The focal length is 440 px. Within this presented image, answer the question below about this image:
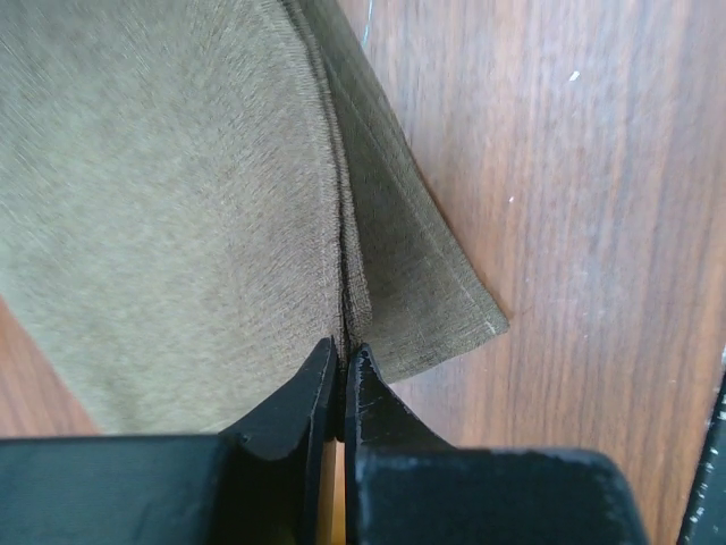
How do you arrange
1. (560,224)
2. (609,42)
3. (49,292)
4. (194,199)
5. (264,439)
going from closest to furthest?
(264,439)
(609,42)
(560,224)
(194,199)
(49,292)

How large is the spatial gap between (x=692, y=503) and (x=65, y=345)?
1.145 ft

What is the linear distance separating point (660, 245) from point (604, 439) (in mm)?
93

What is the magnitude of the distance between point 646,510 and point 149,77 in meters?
0.307

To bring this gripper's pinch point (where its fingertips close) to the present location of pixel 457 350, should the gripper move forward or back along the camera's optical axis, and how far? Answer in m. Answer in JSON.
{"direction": "forward", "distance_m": 0.057}

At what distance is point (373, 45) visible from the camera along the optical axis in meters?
0.171

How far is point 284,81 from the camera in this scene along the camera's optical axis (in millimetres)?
181

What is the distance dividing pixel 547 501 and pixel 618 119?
167mm

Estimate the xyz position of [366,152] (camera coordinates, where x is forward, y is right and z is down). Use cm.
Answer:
(18.2, -0.1, -5.1)

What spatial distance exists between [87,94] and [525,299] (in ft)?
0.738

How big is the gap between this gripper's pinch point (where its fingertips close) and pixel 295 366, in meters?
0.089

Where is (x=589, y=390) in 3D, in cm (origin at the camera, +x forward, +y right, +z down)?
(19.6, 9.8, 5.1)

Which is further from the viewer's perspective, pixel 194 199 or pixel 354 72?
pixel 194 199

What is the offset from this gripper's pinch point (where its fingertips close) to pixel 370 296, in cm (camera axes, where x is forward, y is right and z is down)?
(5.7, 0.8, -1.5)

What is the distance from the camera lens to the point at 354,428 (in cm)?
7.8

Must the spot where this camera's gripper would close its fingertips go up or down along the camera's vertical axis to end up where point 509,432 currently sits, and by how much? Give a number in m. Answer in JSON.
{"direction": "down", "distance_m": 0.051}

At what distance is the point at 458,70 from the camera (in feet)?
0.549

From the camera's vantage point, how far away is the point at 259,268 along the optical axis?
8.57 inches

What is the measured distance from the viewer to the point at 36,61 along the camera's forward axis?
20.9 centimetres

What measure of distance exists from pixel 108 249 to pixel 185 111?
0.091 meters

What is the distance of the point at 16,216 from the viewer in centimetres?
24.3

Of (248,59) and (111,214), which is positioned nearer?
(248,59)

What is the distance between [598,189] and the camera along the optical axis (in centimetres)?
16.9

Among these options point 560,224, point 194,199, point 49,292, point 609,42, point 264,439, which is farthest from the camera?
point 49,292

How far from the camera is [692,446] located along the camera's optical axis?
0.192 metres

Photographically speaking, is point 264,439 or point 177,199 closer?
point 264,439

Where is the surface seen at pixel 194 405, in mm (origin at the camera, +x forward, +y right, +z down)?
(260, -104, 77)
